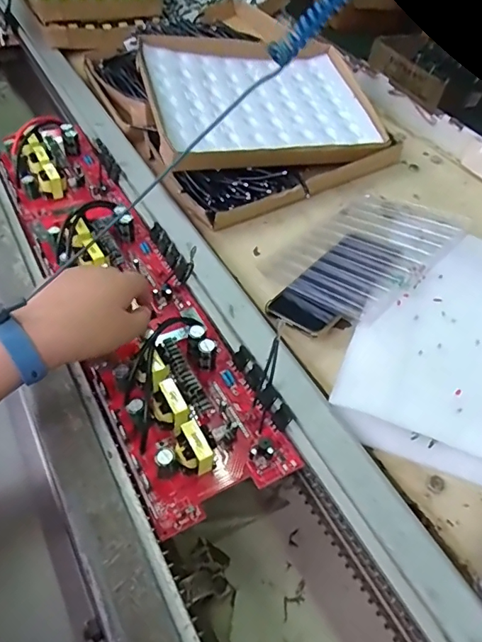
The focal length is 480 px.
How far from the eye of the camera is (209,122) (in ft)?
2.08

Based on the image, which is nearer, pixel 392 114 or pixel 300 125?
pixel 300 125

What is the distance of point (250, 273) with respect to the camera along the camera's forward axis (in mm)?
563

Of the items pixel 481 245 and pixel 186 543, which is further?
pixel 481 245

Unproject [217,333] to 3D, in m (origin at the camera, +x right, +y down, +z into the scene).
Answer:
(-0.023, 0.013, 0.491)

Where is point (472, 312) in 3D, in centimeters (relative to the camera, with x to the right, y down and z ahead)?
(23.6, -0.8, 49.2)

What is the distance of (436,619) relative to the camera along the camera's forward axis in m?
0.32

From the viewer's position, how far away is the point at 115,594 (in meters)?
0.32

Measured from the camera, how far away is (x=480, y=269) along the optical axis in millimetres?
544

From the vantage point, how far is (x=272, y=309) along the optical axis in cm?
52.2

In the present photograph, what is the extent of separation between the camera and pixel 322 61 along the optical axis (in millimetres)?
758

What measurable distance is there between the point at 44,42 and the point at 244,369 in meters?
0.76

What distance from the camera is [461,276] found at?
532 millimetres

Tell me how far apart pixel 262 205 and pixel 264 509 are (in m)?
0.36

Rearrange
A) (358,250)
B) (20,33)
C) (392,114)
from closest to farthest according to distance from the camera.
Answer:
(358,250) → (392,114) → (20,33)

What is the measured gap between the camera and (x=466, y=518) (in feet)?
1.29

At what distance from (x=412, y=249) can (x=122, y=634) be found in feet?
1.52

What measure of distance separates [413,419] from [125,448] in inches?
9.79

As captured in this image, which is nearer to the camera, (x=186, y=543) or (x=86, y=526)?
(x=86, y=526)

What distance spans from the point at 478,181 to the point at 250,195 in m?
0.33

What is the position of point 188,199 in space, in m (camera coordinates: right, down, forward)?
(-0.065, -0.151, 0.599)

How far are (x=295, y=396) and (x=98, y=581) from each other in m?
0.21

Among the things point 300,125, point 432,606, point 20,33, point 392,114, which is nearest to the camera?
point 432,606
